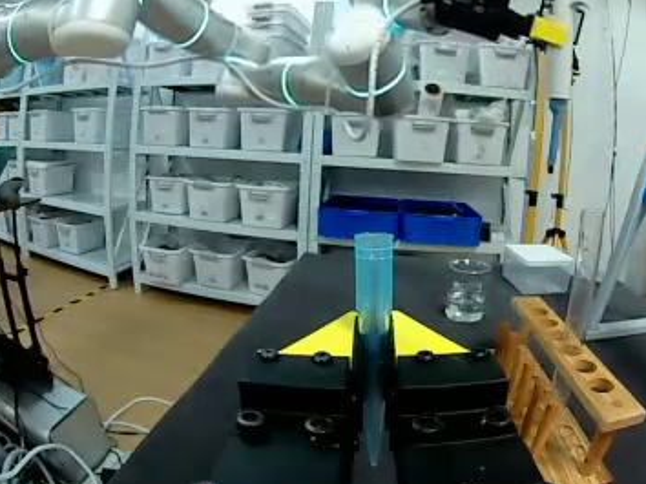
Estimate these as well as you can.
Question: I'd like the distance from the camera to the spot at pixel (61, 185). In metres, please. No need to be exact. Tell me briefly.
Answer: Maybe 2.6 m.

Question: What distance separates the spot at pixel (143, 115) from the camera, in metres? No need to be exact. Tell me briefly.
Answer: 2.2 m or so.

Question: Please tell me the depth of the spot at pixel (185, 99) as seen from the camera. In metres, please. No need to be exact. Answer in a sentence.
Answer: It's 2.6 m away.

